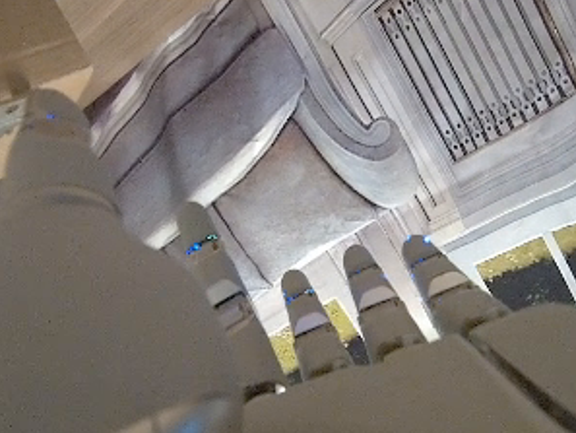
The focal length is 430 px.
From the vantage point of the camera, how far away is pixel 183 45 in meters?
0.591

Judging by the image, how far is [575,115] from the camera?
48.9cm

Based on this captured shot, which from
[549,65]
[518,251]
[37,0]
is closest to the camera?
[37,0]

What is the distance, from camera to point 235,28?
56.3 cm

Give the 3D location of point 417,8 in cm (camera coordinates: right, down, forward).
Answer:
(14.2, -20.8, 50.4)

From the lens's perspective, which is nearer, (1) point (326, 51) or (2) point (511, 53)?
(2) point (511, 53)

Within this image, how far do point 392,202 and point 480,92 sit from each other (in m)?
0.153

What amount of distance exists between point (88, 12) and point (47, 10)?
200 mm

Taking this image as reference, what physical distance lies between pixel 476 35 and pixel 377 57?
4.15 inches

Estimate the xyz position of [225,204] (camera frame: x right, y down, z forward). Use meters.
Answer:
(-0.091, -0.014, 0.628)

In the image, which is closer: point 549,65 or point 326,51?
point 549,65

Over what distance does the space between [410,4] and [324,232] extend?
274 millimetres

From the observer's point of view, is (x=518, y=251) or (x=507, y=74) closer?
(x=507, y=74)

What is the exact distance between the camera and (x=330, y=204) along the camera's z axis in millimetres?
605

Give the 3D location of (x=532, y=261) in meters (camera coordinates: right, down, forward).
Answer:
(0.301, 0.053, 0.545)

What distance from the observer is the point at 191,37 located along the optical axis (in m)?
0.586

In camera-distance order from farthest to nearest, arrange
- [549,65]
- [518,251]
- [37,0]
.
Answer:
[518,251] > [549,65] > [37,0]

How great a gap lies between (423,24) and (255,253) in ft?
1.131

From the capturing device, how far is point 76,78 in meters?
0.226

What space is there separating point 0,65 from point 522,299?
591 millimetres

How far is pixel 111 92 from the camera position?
0.659 meters

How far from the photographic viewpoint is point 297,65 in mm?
560

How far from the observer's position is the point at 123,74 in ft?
2.036
